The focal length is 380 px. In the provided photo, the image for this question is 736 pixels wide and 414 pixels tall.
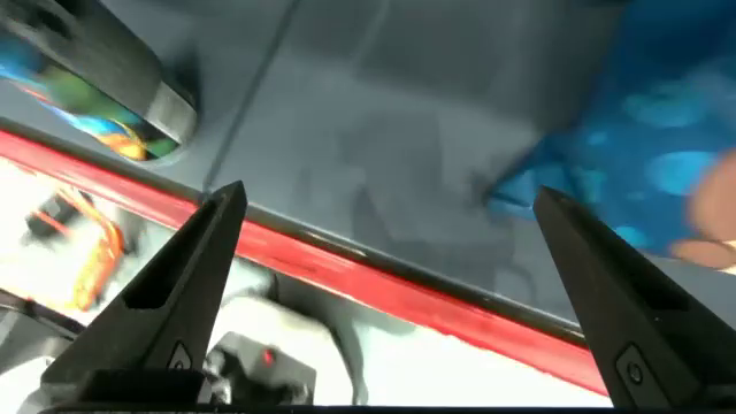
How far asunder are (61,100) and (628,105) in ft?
0.882

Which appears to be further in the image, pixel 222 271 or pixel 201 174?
pixel 201 174

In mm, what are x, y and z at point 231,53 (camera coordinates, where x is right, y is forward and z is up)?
(-100, 274, 112)

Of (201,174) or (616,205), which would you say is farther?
(201,174)

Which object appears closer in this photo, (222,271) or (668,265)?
(222,271)

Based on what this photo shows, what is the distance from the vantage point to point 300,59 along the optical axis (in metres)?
0.268

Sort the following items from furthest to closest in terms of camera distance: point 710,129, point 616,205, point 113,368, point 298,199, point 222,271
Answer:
point 298,199 > point 616,205 > point 710,129 > point 222,271 > point 113,368

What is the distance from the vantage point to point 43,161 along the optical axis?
0.896ft

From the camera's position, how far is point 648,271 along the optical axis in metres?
0.084

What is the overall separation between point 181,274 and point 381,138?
0.595 ft

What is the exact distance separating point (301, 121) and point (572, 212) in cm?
19.3

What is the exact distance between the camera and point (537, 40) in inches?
10.13

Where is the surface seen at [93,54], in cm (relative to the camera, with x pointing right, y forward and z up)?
(-13.4, 18.2, 7.4)

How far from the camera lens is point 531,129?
242 millimetres

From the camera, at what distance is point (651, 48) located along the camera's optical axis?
0.500 feet

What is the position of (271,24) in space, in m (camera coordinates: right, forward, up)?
(-0.071, 0.278, 0.134)

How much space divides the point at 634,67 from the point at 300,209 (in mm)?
187

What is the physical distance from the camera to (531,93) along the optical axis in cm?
24.8

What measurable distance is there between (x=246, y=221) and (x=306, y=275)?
54 millimetres

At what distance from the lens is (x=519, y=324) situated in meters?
0.220

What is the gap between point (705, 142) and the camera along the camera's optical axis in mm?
146

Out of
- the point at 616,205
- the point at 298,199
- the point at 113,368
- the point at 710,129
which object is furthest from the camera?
the point at 298,199

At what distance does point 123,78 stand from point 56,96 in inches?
1.21
